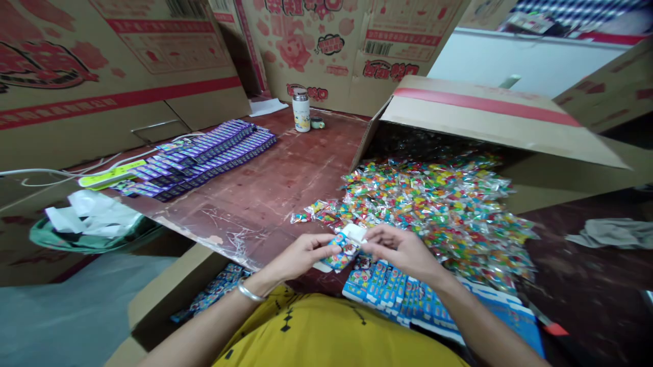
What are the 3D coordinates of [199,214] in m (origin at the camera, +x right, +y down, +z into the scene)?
(-0.358, 0.118, 0.439)

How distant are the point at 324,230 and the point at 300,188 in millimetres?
186

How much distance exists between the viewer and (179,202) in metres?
0.465

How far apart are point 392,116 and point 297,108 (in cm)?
46.5

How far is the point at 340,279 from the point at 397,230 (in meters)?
0.221

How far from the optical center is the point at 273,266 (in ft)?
0.821

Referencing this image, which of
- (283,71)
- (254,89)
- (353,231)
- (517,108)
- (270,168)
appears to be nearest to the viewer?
(353,231)

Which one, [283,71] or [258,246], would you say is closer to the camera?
[258,246]

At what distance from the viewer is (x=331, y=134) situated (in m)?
0.746

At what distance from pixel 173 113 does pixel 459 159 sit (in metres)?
1.001

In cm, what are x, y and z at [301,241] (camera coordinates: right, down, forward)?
(-5.1, 13.7, 28.2)

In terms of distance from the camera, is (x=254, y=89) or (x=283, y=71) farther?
(x=254, y=89)

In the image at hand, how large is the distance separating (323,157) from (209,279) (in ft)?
3.339

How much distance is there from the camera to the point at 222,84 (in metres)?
0.633

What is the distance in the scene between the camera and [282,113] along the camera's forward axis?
2.808 ft

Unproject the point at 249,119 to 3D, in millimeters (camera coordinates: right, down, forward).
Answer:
(-391, -401, 772)

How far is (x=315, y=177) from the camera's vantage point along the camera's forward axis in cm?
55.3

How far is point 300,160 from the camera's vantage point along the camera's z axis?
2.023ft

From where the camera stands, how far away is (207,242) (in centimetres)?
38.9

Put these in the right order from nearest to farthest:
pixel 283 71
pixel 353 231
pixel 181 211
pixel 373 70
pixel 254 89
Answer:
pixel 353 231
pixel 181 211
pixel 373 70
pixel 283 71
pixel 254 89

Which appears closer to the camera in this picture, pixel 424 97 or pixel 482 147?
pixel 424 97

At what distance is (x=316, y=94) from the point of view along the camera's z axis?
842 mm

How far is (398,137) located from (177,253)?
1241 mm
